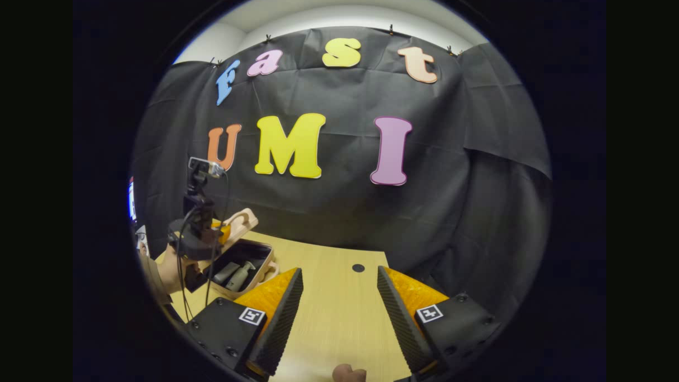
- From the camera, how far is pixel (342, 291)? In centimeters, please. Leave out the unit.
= 53.4
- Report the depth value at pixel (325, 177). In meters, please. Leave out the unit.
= 0.729
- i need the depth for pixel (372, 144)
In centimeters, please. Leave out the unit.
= 67.3
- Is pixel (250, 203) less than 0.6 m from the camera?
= No.
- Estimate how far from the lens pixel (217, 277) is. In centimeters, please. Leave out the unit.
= 44.0
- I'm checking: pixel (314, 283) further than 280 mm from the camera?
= Yes.
